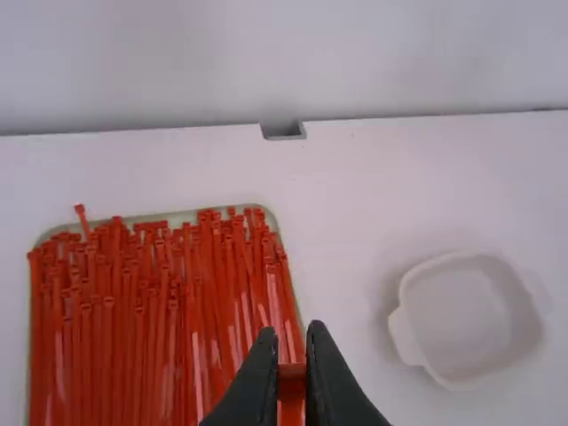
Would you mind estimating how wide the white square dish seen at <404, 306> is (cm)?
14.6 centimetres.
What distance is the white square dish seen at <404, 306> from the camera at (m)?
0.387 metres.
